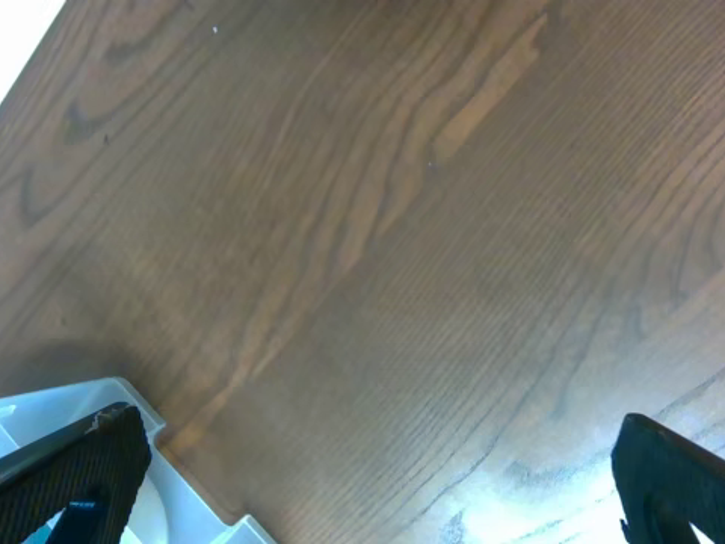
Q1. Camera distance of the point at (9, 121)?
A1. around 45.8 centimeters

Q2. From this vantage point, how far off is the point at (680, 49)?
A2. around 30.4 centimeters

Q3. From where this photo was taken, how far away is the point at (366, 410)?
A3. around 37.3 centimeters

